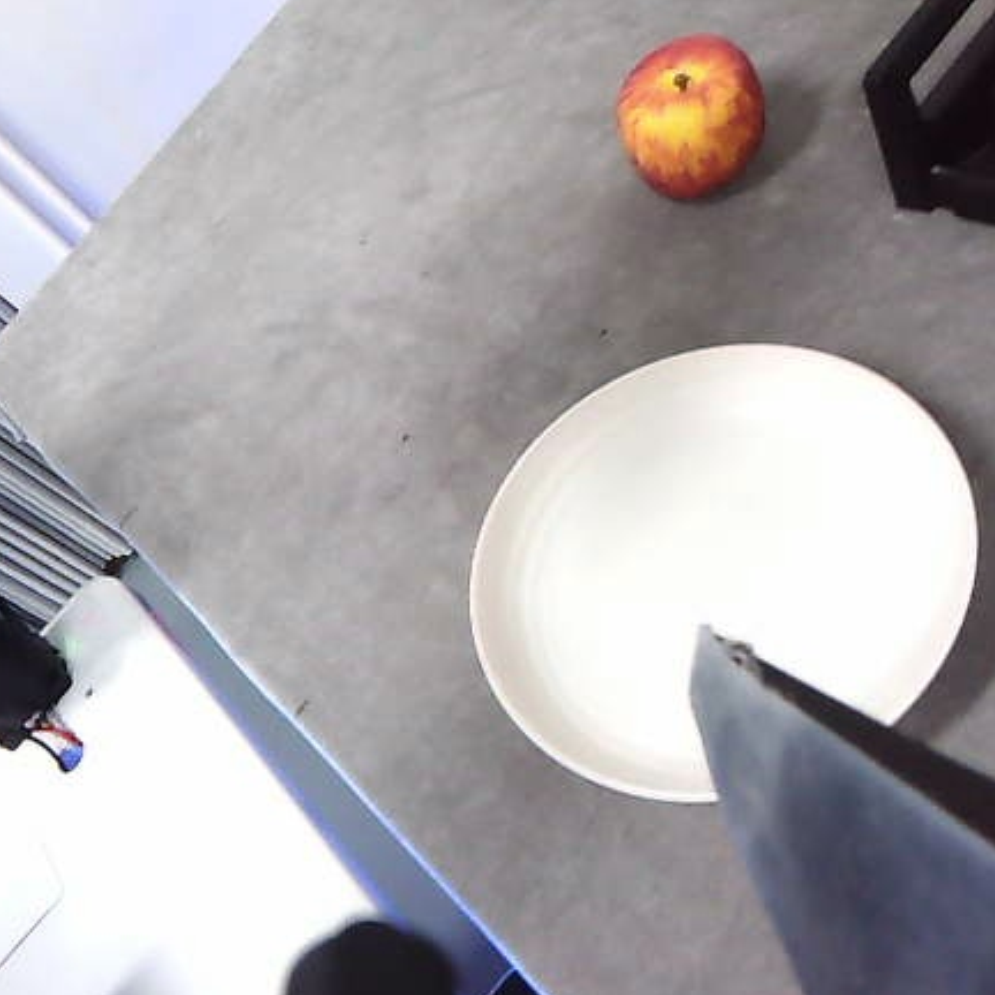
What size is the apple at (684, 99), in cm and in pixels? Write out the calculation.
True size ≈ 7.5 cm
Edges: (659, 49), (726, 183)
Size in pixels = √((726 - 659)² + (183 - 49)²) = 150 px
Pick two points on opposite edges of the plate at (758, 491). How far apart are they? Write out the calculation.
True size ≈ 20.0 cm
Edges: (485, 667), (958, 461)
Size in pixels = √((958 - 485)² + (667 - 461)²) = 516 px
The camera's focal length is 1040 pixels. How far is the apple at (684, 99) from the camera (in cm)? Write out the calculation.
Depth = focal length · true size / size in pixels = 1040 · 7.5 / 150 = 52.0 cm
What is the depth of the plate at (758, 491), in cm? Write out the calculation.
Depth = focal length · true size / size in pixels = 1040 · 20.0 / 516 = 40.3 cm
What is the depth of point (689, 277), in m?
0.524
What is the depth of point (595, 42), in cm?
66.3
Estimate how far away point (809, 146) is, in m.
0.523
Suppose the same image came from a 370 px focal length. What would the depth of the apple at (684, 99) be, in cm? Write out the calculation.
Depth = focal length · true size / size in pixels = 370 · 7.5 / 150 = 18.5 cm
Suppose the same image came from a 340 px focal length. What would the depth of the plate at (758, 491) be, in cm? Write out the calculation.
Depth = focal length · true size / size in pixels = 340 · 20.0 / 516 = 13.2 cm
